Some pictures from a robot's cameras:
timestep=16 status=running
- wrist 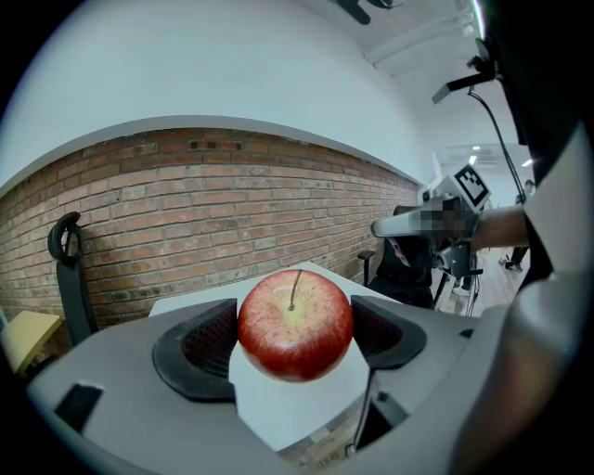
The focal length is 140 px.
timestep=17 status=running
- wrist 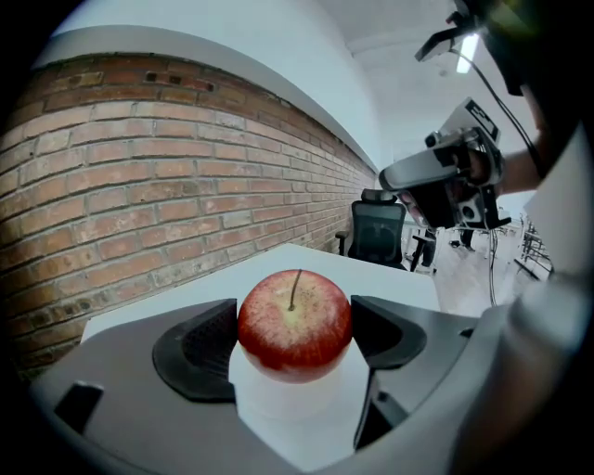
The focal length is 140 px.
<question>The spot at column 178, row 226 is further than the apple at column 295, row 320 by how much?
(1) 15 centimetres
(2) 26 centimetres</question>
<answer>(2) 26 centimetres</answer>
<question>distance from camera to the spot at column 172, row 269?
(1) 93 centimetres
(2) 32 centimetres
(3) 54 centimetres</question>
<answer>(2) 32 centimetres</answer>
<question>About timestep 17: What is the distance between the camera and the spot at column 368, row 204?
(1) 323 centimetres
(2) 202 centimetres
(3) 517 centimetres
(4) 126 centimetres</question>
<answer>(4) 126 centimetres</answer>
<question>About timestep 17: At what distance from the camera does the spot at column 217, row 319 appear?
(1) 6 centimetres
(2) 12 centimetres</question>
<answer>(1) 6 centimetres</answer>
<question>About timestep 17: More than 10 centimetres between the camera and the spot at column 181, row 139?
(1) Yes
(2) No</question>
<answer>(1) Yes</answer>
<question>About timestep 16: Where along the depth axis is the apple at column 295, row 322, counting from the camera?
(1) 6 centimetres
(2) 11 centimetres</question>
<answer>(1) 6 centimetres</answer>
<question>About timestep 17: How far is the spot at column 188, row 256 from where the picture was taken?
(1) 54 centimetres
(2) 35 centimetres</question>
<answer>(2) 35 centimetres</answer>
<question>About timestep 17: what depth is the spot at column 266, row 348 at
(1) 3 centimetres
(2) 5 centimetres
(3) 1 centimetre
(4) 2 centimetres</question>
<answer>(2) 5 centimetres</answer>
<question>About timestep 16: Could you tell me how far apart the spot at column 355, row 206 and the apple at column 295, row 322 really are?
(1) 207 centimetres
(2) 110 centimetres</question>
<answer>(2) 110 centimetres</answer>
